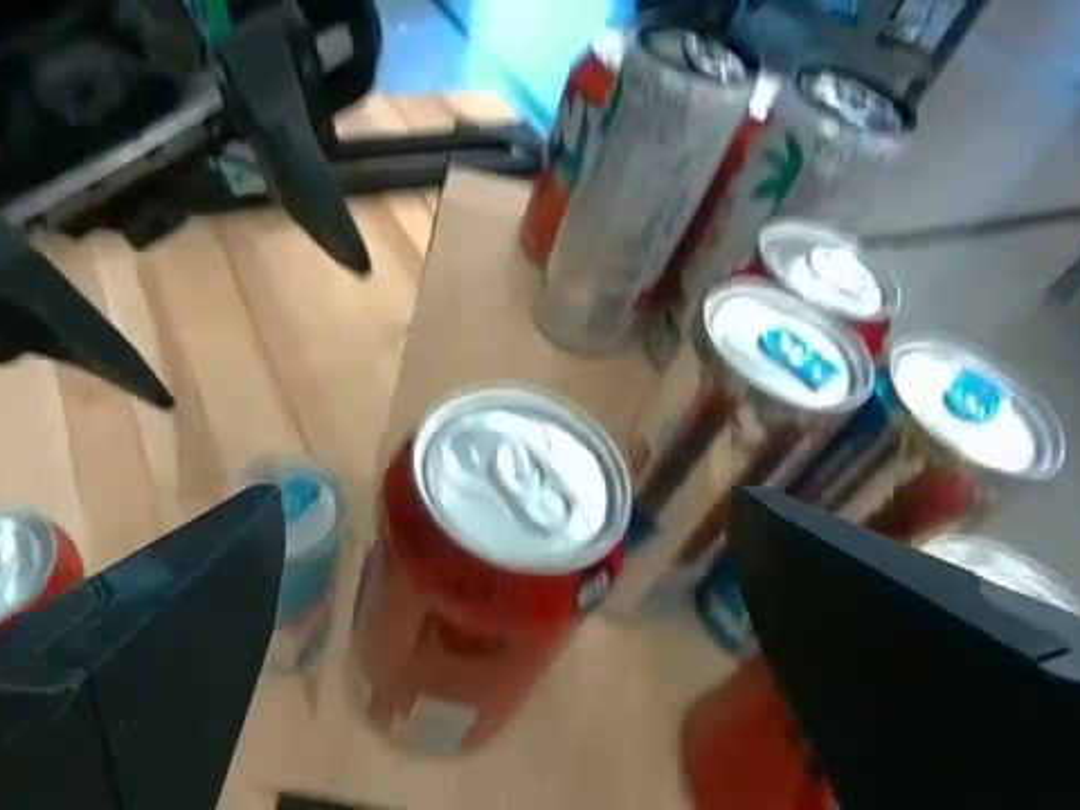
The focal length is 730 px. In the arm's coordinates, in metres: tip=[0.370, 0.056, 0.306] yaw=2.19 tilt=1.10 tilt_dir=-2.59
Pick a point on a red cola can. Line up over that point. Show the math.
Red cola can: at (808, 257)
Spot straight below the gripper: below the image
Offset right in the image ≈ 0.128 m
Offset up in the image ≈ 0.162 m
Image right, in the arm's axes = (cos(yaw), sin(yaw)) = (cos(2.19), sin(2.19)) = (-0.580, 0.814)
Image up, in the arm's axes = (-sin(yaw), cos(yaw)) = (-0.814, -0.580)
Move = offset right × image right + offset up × image up = 0.128 × (-0.580, 0.814) + 0.162 × (-0.814, -0.580) = (-0.206, 0.010) m
Target = tip + move = (0.370, 0.056) + (-0.206, 0.010) = (0.164, 0.066) m
Distance to move = √((-0.206)² + 0.010²) = 0.206 m
Lined up to begin with (within 0.02 m)? 0.206 ≥ 0.02, so no
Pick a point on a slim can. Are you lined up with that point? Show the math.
Slim can: at (689, 77)
Spot straight below the gripper: below the image
Offset right in the image ≈ 0.082 m
Offset up in the image ≈ 0.223 m
Image right, in the arm's axes = (cos(yaw), sin(yaw)) = (cos(2.19), sin(2.19)) = (-0.580, 0.814)
Image up, in the arm's axes = (-sin(yaw), cos(yaw)) = (-0.814, -0.580)
Move = offset right × image right + offset up × image up = 0.082 × (-0.580, 0.814) + 0.223 × (-0.814, -0.580) = (-0.229, -0.063) m
Target = tip + move = (0.370, 0.056) + (-0.229, -0.063) = (0.141, -0.007) m
Distance to move = √((-0.229)² + (-0.063)²) = 0.238 m
Lined up (within 0.02 m)? 0.238 ≥ 0.02, so no
